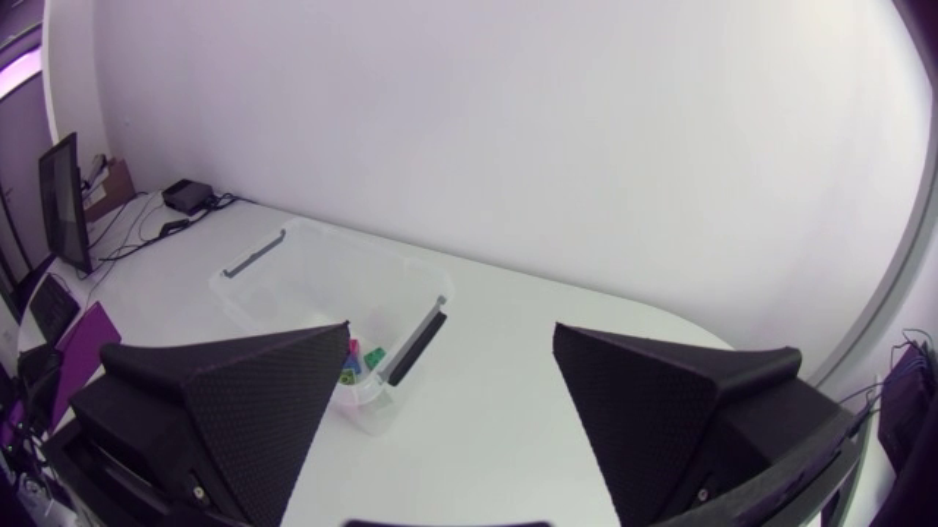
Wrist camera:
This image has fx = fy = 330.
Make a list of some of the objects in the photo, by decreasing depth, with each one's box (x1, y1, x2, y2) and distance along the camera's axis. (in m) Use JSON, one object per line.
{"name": "small black box", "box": [163, 179, 214, 217], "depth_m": 0.797}
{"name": "clear plastic storage box", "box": [210, 218, 453, 433], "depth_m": 0.505}

